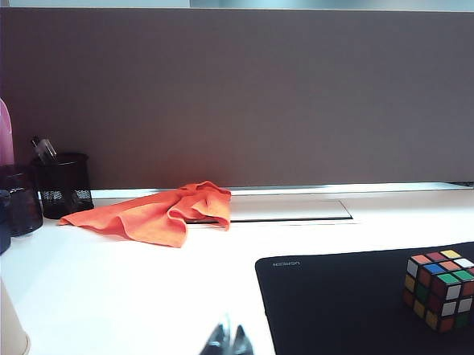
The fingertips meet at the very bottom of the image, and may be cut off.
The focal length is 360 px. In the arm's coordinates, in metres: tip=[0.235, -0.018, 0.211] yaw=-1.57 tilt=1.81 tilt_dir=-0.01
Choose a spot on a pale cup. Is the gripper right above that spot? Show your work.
Pale cup: pixel (10, 341)
Going straight down, the gripper lands: below the picture
Error right in the picture ≈ -0.226 m
Error up in the picture ≈ 0.197 m
Picture right, in the arm's axes = (cos(yaw), sin(yaw)) = (cos(-1.57), sin(-1.57)) = (0.001, -1.000)
Picture up, in the arm's axes = (-sin(yaw), cos(yaw)) = (1.000, 0.001)
Move = error right * picture right + error up * picture up = -0.226 * (0.001, -1.000) + 0.197 * (1.000, 0.001) = (0.197, 0.226) m
New position = tip + move = (0.235, -0.018) + (0.197, 0.226) = (0.432, 0.208) m
Distance to move = sqrt(0.197^2 + 0.226^2) = 0.300 m
Lined up (within 0.02 m)? 0.300 >= 0.02, so no
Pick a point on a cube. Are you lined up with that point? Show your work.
Cube: pixel (448, 290)
Going straight down, the gripper lands: below the picture
Error right in the picture ≈ 0.177 m
Error up in the picture ≈ 0.230 m
Picture right, in the arm's axes = (cos(yaw), sin(yaw)) = (cos(-1.57), sin(-1.57)) = (0.001, -1.000)
Picture up, in the arm's axes = (-sin(yaw), cos(yaw)) = (1.000, 0.001)
Move = error right * picture right + error up * picture up = 0.177 * (0.001, -1.000) + 0.230 * (1.000, 0.001) = (0.230, -0.177) m
New position = tip + move = (0.235, -0.018) + (0.230, -0.177) = (0.465, -0.195) m
Distance to move = sqrt(0.230^2 + (-0.177)^2) = 0.290 m
Lined up (within 0.02 m)? 0.290 >= 0.02, so no
